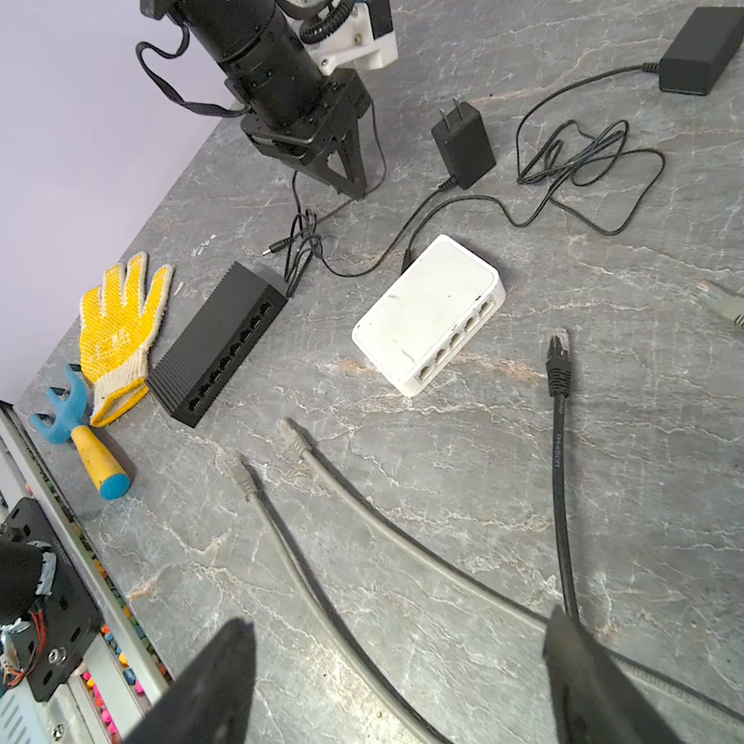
Is my end effector aligned on the black network plug at pixel x=558, y=363 inside 2 inches?
=> No
How far are the tips of the gripper jaws from the black switch at pixel x=217, y=342? No need to be exact. Reply in plain English.
=> The distance separating the black switch at pixel x=217, y=342 from the fingertips is 15 inches.
How far must I push the gripper forward so the fingertips line up with the black network plug at pixel x=558, y=363? No need to be exact. Reply in plain English.
=> In the pointing direction, the distance still to close between the jaws and the black network plug at pixel x=558, y=363 is 8 inches.
How long is a straight line from the fingertips to the white switch at pixel x=422, y=312? No need to be exact. Reply in plain English.
=> The separation between the fingertips and the white switch at pixel x=422, y=312 measures 10 inches.
does the thin power lead at pixel x=302, y=238 fall within 9 inches of gripper tips
=> No
